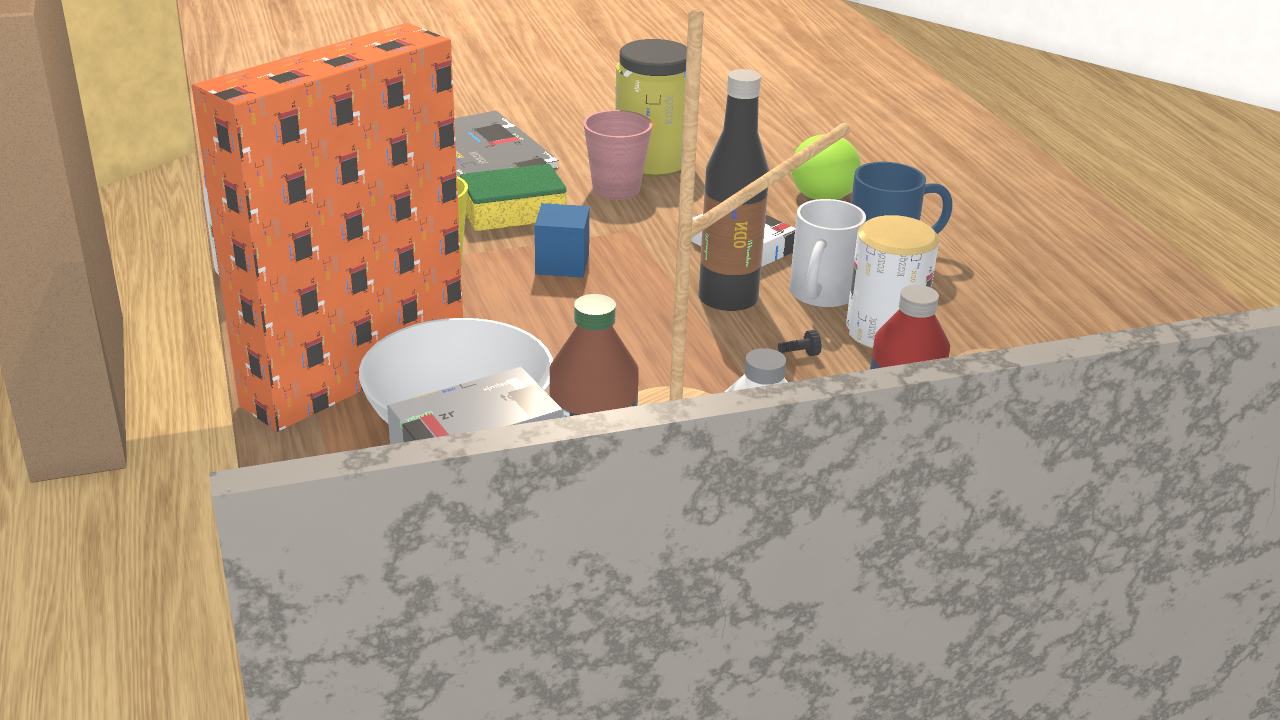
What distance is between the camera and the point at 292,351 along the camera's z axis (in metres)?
1.16

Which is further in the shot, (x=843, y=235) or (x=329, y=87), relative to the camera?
(x=843, y=235)

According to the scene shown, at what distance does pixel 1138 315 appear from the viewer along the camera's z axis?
55.04 inches

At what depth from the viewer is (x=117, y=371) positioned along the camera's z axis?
2.75 meters

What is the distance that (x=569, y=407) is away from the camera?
103.0 centimetres

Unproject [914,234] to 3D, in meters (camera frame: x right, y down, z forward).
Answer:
(0.251, -0.115, 1.290)

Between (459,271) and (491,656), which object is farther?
(459,271)

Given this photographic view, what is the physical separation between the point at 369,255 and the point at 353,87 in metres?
0.15

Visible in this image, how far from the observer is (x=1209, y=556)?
949 millimetres

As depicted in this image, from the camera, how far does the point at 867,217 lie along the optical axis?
1433 millimetres

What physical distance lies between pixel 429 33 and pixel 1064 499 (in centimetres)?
63.7

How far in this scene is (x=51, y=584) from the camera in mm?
2374

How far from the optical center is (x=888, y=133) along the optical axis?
1764 mm

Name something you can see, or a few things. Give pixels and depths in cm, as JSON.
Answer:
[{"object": "bolt", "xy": [802, 344], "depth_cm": 130.5}, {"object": "jar", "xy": [655, 97], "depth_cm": 157.7}]

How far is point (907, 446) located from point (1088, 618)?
0.23 meters

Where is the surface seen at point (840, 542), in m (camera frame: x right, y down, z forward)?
(0.118, 0.108, 0.832)

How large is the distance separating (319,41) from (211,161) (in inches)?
37.34

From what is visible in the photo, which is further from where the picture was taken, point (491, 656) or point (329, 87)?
point (329, 87)
